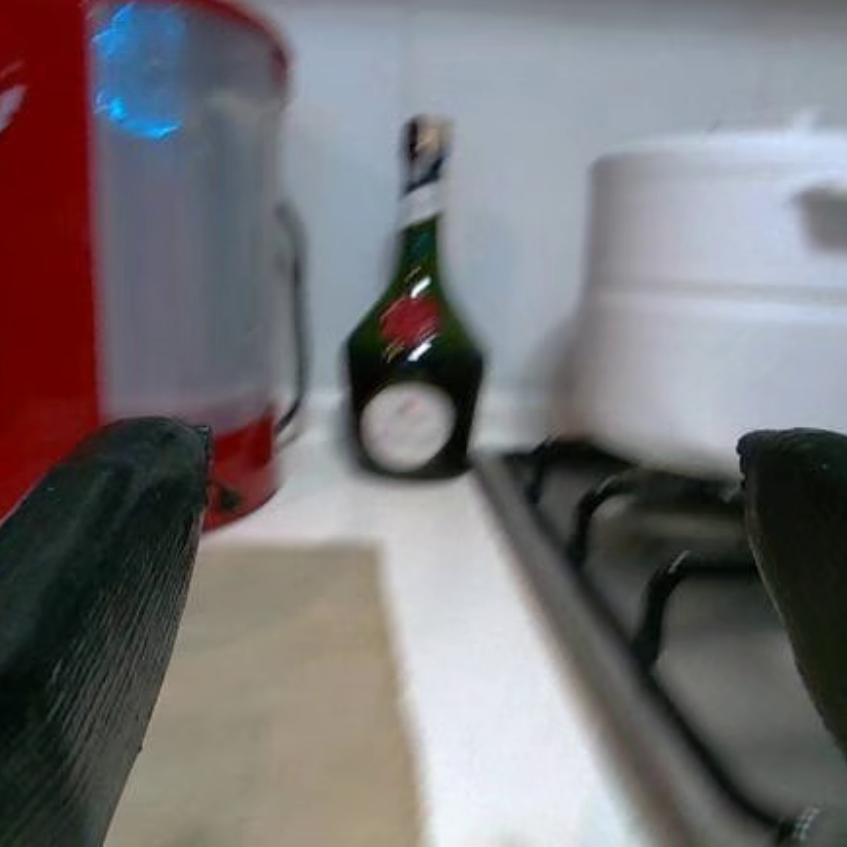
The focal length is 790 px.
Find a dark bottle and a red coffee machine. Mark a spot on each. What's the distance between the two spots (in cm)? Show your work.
Dark bottle: pixel (412, 358), depth ≈ 51.1 cm
Red coffee machine: pixel (88, 123), depth ≈ 37.3 cm
Gap in the image plane ≈ 18.8 cm
Depth gap = 51.1 - 37.3 = 13.8 cm
Straight-line distance = √(gap in the image plane² + depth gap²) = √(18.8² + 13.8²) = 23.3 cm
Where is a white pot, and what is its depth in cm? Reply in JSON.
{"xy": [764, 262], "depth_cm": 38.6}
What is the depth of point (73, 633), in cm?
6.0
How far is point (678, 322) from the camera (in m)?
0.41
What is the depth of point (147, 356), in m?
0.40
